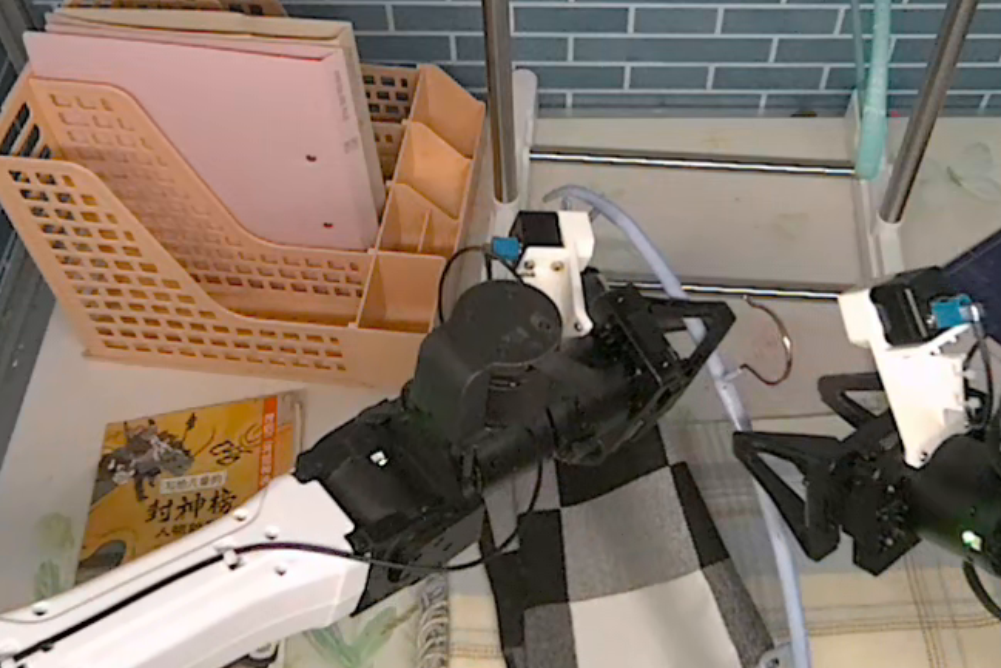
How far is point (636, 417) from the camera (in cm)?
65.6
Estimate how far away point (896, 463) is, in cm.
55.7
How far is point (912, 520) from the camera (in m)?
0.571
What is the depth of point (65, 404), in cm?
101.1
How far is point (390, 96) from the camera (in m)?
1.187
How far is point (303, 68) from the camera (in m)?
0.854
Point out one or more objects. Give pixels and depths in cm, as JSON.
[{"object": "pink file folder", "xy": [276, 142], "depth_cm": 92.3}]
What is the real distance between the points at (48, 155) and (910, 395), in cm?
70.6
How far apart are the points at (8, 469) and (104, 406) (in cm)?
9.1
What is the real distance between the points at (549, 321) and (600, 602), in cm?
37.5
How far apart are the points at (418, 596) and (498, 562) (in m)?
0.070
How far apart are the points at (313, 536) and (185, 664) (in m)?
0.077
